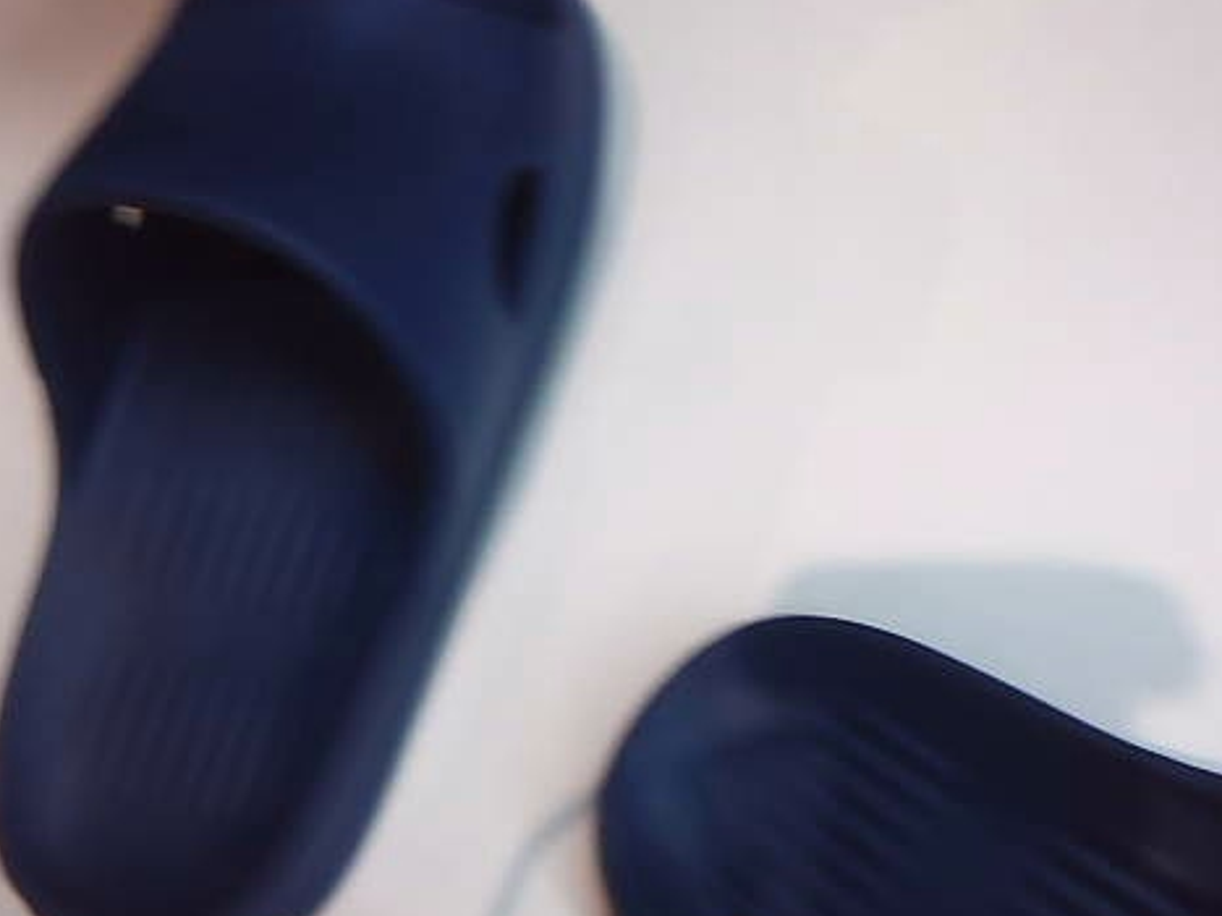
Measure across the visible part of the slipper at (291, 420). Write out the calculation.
Real size ≈ 12.4 cm
Edges: (26, 321), (494, 497)
Apparent size = √((494 − 26)² + (497 − 321)²) = 500 px
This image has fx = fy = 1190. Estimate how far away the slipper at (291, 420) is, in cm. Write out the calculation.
Distance = focal length × real size / apparent size = 1190 × 12.4 / 500 = 29.5 cm
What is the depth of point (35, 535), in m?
0.348
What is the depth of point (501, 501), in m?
0.304
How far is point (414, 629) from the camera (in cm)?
27.1
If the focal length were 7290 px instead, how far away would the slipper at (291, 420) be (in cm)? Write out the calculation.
Distance = focal length × real size / apparent size = 7290 × 12.4 / 500 = 180.8 cm
